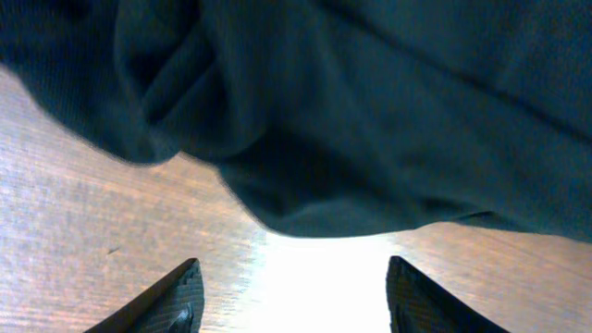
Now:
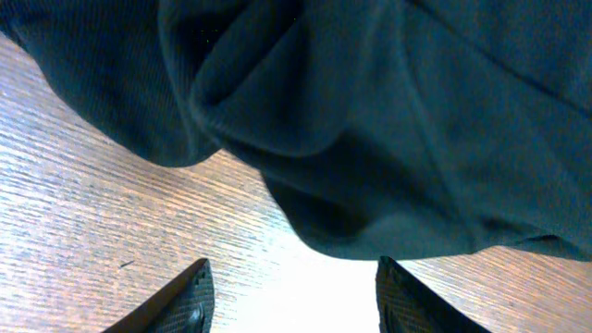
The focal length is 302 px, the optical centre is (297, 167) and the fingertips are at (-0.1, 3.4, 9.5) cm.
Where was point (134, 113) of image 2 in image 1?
[108, 122]
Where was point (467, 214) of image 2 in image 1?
[406, 195]
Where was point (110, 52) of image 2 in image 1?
[83, 77]
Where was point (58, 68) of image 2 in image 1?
[38, 87]
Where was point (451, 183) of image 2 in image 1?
[389, 170]
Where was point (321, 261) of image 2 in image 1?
[285, 241]
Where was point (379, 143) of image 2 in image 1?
[319, 141]
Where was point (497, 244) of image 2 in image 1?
[439, 220]
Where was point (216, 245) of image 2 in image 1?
[191, 232]
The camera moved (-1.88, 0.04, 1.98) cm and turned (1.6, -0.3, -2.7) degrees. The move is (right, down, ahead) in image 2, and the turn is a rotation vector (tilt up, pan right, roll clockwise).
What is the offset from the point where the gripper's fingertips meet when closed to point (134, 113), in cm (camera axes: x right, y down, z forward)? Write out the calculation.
Match in image 1: (108, 122)
Lens distortion: small
Corrected for the turn = (108, 122) rotated by (-1.6, 0.3, 2.7) degrees = (113, 122)
Shift in x = 113 - 134 = -21 px
Pixels from centre = 113 - 297 = -184 px
Depth = (focal length * move right - pixels from centre * move ahead) / shift = (302 * (-1.88) - (-184) * 1.98) / (-21) = (-567.76 - (-364.32)) / (-21) = -203.44 / (-21) = 9.7 cm
Right of the camera = (x - centre x) * depth / focal length = (134 - 297) * 9.7 / 302 = -5.2 cm
Down from the camera = (y - centre y) * depth / focal length = (113 - 167) * 9.7 / 302 = -1.7 cm
Offset = (right, down, depth) - fingertips = (-5.2, -1.7, 9.7) - (-0.1, 3.4, 9.5) = (-5.1, -5.1, 0.2) cm
Between the fingers? no
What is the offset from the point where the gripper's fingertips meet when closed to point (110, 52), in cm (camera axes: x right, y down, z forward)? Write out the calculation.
Match in image 1: (83, 77)
Lens distortion: small
Corrected for the turn = (83, 77) rotated by (-1.6, 0.3, 2.7) degrees = (91, 77)
Shift in y = 77 - 52 = 25 px
Pixels from centre = 77 - 167 = -90 px
Depth = (focal length * move down - pixels from centre * move ahead) / shift = (302 * 0.04 - (-90) * 1.98) / 25 = (12.08 - (-178.2)) / 25 = 190.28 / 25 = 7.6 cm
Right of the camera = (x - centre x) * depth / focal length = (110 - 297) * 7.6 / 302 = -4.7 cm
Down from the camera = (y - centre y) * depth / focal length = (52 - 167) * 7.6 / 302 = -2.9 cm
Offset = (right, down, depth) - fingertips = (-4.7, -2.9, 7.6) - (-0.1, 3.4, 9.5) = (-4.6, -6.3, -1.9) cm
Between the fingers? no
